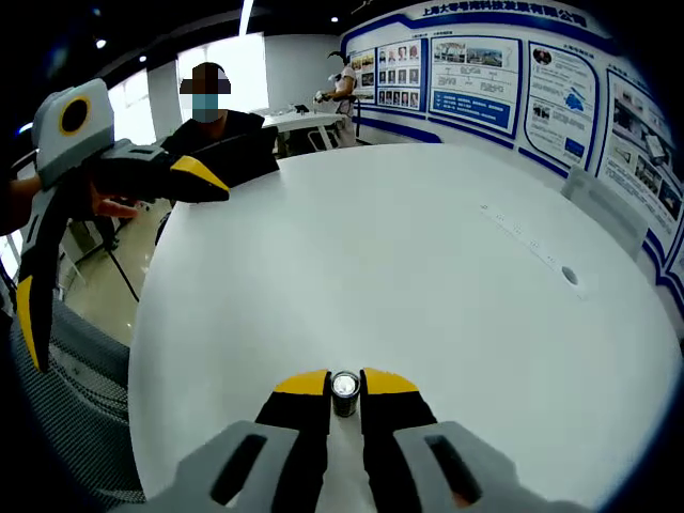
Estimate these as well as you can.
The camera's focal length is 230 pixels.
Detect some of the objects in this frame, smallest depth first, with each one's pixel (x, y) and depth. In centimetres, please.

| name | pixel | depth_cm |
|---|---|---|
| black laptop | [237, 160] | 43.6 |
| white desk | [291, 121] | 163.5 |
| gray chair | [314, 138] | 202.3 |

